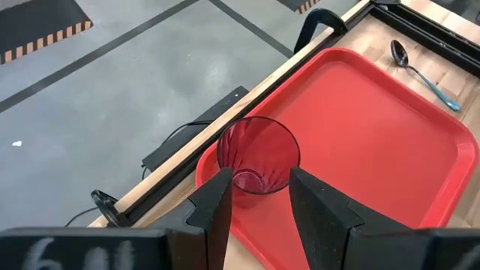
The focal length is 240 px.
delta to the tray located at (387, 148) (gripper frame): right 27 centimetres; down 12 centimetres; forward 33 centimetres
